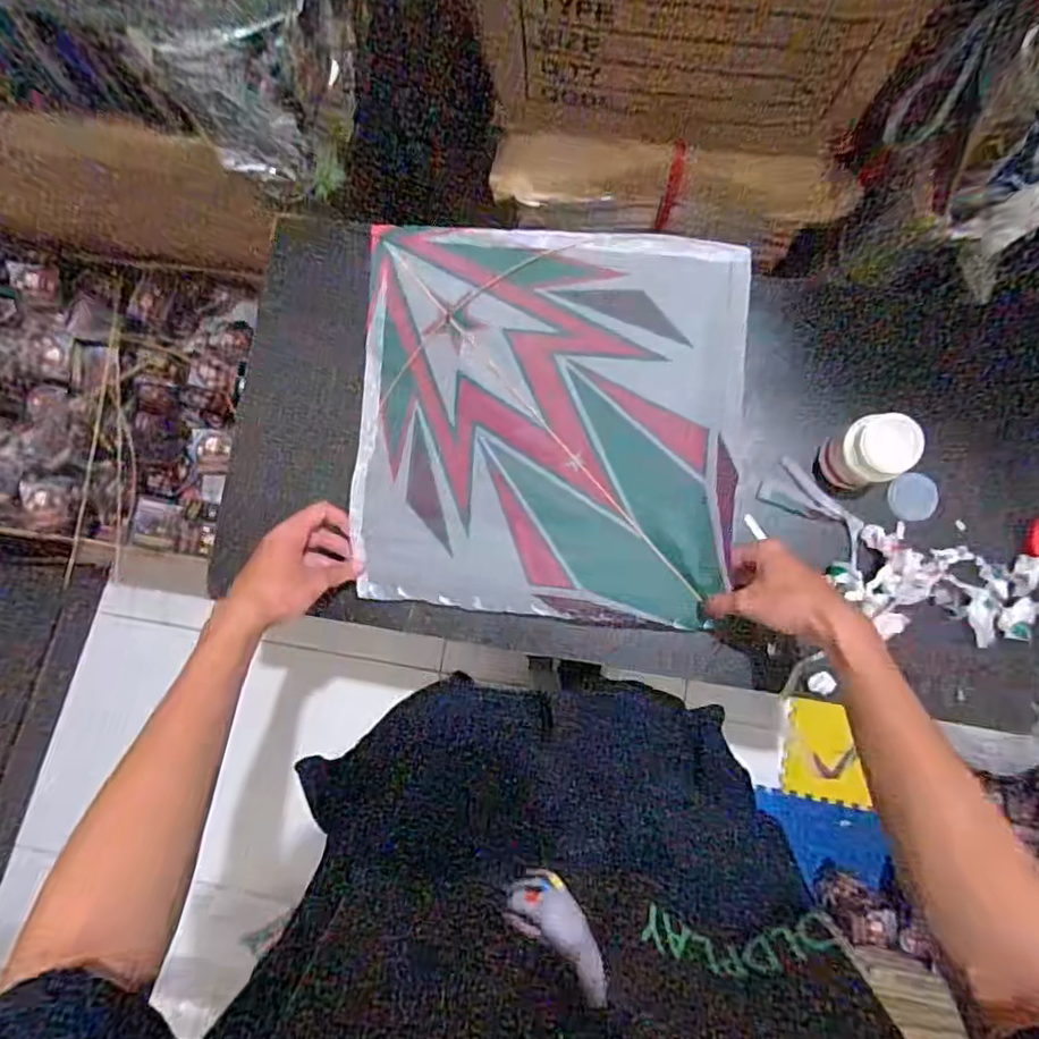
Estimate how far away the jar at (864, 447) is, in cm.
57.9
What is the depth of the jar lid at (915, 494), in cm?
61.4
